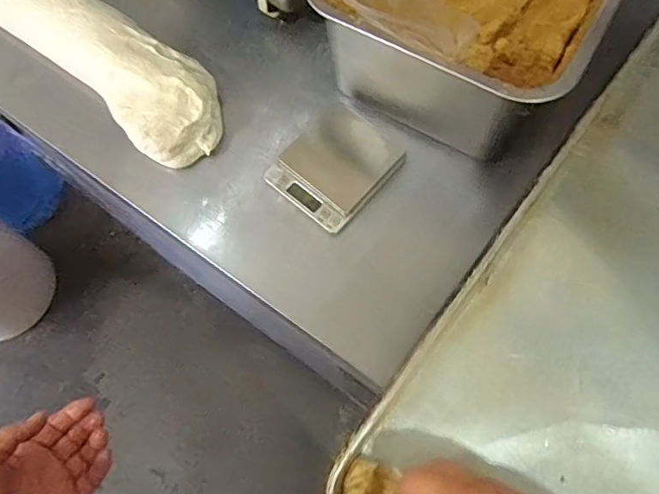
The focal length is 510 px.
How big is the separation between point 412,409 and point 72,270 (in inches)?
50.41

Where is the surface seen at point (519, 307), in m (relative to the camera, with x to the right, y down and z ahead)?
(0.148, 0.046, 0.396)

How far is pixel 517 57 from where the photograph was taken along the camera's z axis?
552mm

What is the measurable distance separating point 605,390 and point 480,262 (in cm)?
13.1

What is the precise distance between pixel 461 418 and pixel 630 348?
0.14 m

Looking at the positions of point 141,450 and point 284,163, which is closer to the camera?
point 284,163

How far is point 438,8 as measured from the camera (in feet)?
1.29

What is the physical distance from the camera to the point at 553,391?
37.7 centimetres

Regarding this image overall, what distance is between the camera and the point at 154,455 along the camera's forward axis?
125.0cm

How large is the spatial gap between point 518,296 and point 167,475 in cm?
110.5

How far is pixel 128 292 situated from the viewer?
140.3 centimetres

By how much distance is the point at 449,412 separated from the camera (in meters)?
0.38

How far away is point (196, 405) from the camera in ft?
4.24

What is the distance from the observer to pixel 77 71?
1.989 ft

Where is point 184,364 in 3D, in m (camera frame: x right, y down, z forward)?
(-0.367, 0.296, 1.325)

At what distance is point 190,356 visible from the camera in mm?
1331

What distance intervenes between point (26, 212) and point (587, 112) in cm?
142.3

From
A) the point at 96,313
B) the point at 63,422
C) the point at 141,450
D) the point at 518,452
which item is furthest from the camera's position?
the point at 96,313

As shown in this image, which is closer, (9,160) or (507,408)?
(507,408)

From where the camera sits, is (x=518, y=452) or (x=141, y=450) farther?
(x=141, y=450)

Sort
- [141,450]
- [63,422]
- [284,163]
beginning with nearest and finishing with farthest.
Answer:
[63,422] < [284,163] < [141,450]

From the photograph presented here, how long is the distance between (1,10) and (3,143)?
756 mm

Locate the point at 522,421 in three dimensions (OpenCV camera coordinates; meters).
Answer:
(0.140, 0.125, 0.369)
